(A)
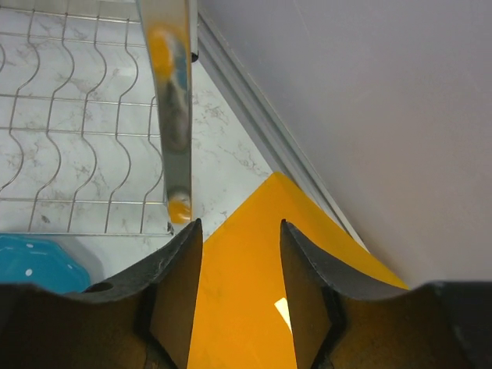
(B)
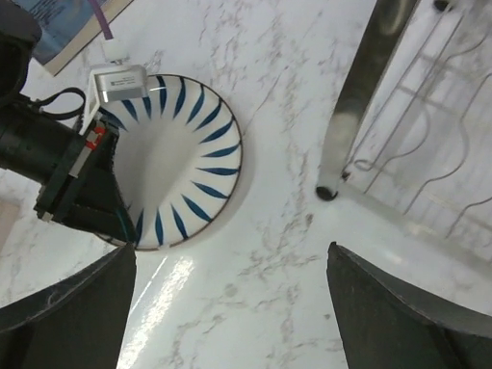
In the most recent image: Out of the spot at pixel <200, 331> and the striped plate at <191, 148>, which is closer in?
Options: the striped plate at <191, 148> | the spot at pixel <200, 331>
the spot at pixel <200, 331>
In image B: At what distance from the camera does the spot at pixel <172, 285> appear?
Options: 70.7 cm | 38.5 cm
38.5 cm
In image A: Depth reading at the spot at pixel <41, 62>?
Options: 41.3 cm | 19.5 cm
41.3 cm
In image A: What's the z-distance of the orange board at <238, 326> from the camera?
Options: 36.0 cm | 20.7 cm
36.0 cm
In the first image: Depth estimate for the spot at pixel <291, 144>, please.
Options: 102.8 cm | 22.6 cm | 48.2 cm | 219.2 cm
48.2 cm
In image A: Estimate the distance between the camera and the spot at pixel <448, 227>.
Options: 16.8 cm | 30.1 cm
30.1 cm
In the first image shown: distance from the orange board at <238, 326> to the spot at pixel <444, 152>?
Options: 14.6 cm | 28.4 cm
28.4 cm
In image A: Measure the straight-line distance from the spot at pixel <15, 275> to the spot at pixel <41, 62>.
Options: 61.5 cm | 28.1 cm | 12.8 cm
28.1 cm
